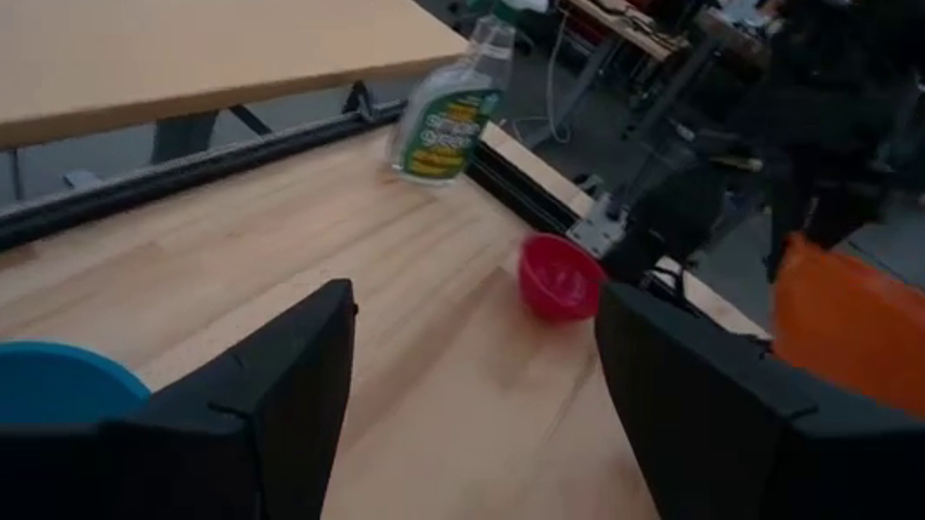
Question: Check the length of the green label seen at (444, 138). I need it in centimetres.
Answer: 11.9 centimetres

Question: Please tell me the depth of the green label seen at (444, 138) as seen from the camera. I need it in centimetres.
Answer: 67.3 centimetres

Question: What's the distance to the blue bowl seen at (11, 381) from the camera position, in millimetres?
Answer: 298 millimetres

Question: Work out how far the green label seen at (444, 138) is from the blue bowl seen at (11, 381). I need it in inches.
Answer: 18.9 inches

